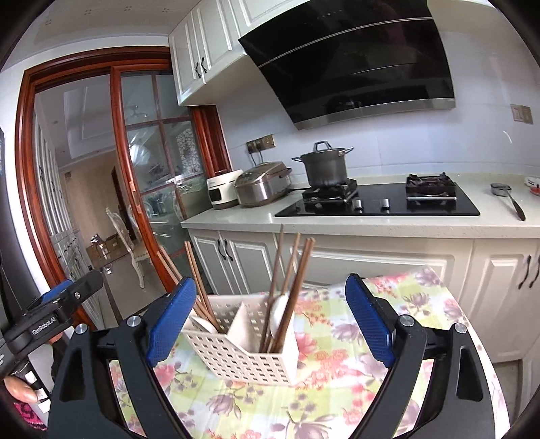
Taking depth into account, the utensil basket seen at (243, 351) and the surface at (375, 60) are 1065 millimeters apart.
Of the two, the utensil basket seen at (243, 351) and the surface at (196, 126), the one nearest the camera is the utensil basket seen at (243, 351).
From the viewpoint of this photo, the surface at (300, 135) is 1217 millimeters away.
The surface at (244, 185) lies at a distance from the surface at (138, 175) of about 793 millimeters.
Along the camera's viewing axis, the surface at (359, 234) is 605 millimeters out.
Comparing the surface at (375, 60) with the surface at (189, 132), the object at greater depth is the surface at (189, 132).
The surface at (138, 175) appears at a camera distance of 1211 millimeters.
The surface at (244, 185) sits 1139 millimeters from the camera.
